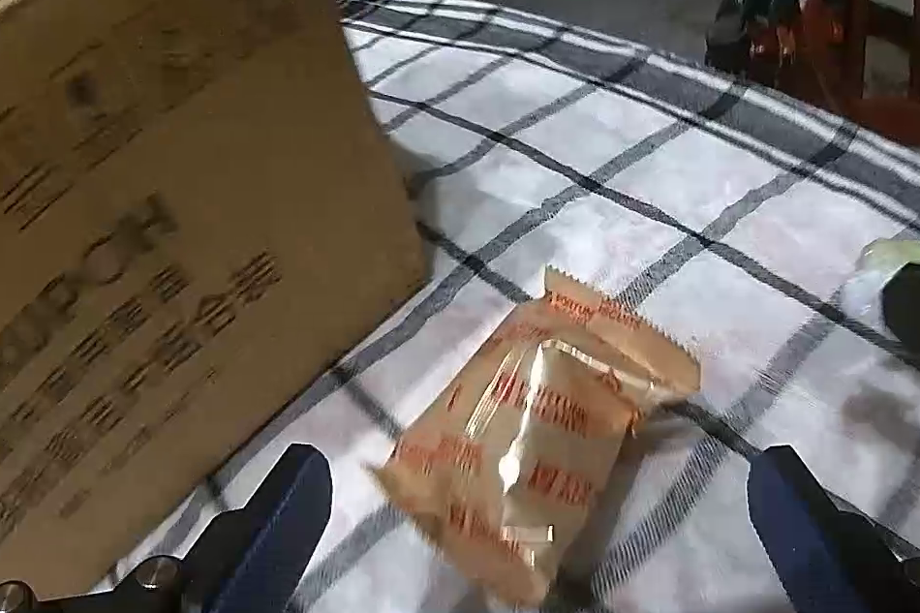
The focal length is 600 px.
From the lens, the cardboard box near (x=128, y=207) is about 109 mm away.
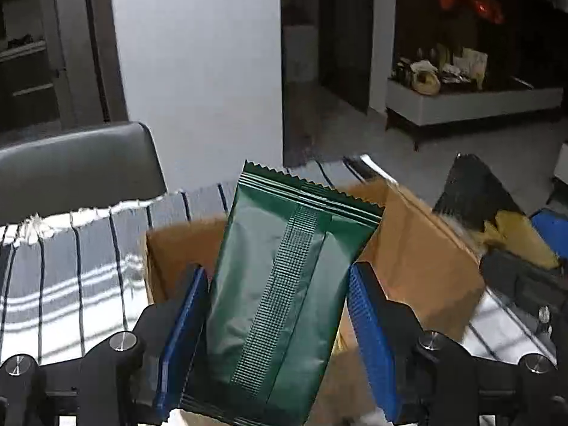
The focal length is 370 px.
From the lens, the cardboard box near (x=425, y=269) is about 309 mm away.
